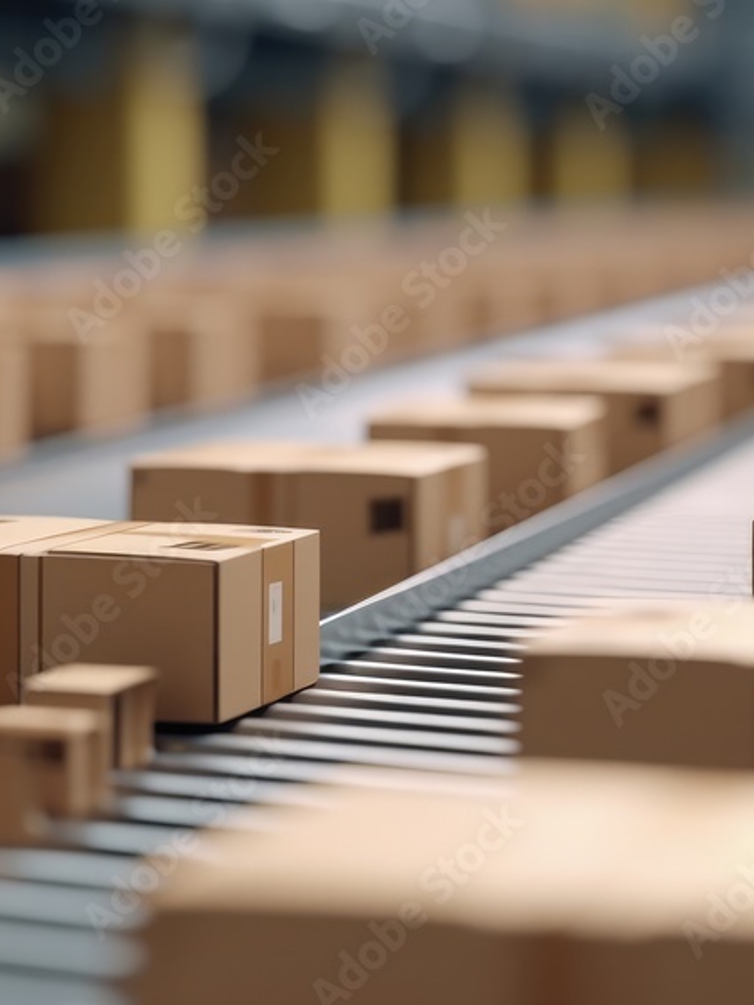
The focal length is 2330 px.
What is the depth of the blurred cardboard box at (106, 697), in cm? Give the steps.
Opposite edges: (22, 700), (154, 700)
Real span ≈ 24.0 cm
Span in pixels = 154 - 22 = 132 px
Distance = focal length · real span / span in pixels = 2330 · 24.0 / 132 = 423.6 cm
